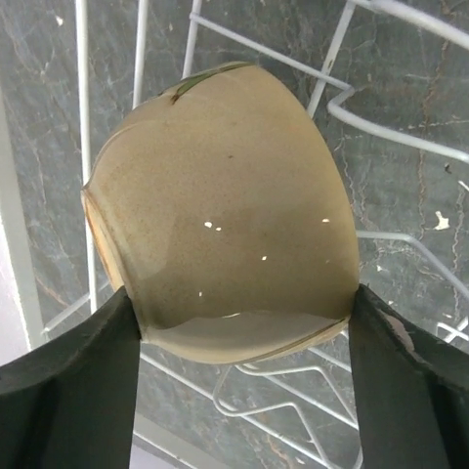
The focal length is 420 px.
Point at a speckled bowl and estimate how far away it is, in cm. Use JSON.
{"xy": [218, 209], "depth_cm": 11.6}
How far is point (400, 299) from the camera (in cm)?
24.8
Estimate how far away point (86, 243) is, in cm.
35.1
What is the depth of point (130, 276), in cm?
12.1
